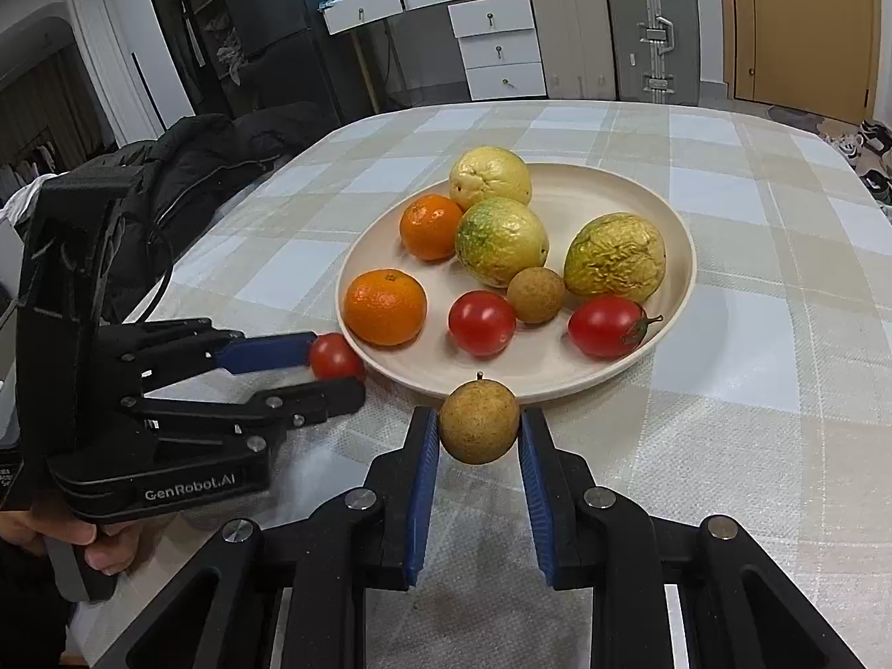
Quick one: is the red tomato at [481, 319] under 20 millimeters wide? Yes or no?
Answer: no
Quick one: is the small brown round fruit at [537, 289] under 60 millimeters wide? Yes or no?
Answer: yes
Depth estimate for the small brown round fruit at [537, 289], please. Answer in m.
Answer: The small brown round fruit at [537, 289] sits about 0.185 meters away.
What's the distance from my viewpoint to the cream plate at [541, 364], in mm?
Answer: Somewhere near 185 millimeters.
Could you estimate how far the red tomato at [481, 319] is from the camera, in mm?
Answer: Roughly 178 millimeters from the viewpoint.
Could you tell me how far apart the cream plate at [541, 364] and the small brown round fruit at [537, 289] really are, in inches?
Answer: Estimated: 1.4 inches.
